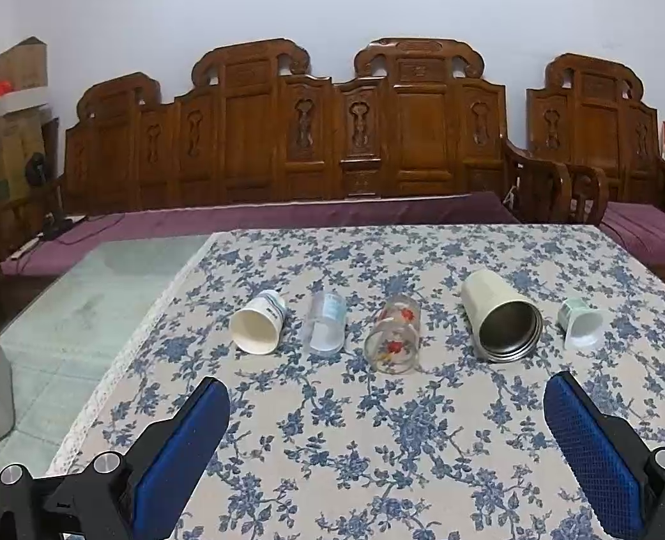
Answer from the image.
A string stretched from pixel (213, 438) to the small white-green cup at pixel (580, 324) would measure 0.5 m.
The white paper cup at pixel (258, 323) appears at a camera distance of 0.5 m.
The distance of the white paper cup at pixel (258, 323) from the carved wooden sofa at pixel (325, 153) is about 1.1 m.
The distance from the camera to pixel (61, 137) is 1.7 m.
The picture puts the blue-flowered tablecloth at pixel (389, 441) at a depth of 0.4 m.
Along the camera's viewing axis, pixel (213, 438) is 0.1 m out.
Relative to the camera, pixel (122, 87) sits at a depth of 1.5 m.
